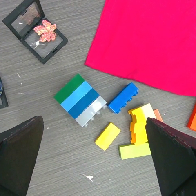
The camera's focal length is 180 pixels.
left or right from the gripper to the blocks at pixel x=81, y=100	Left.
the blocks at pixel x=81, y=100 along-axis offset from fingertips	123 mm.
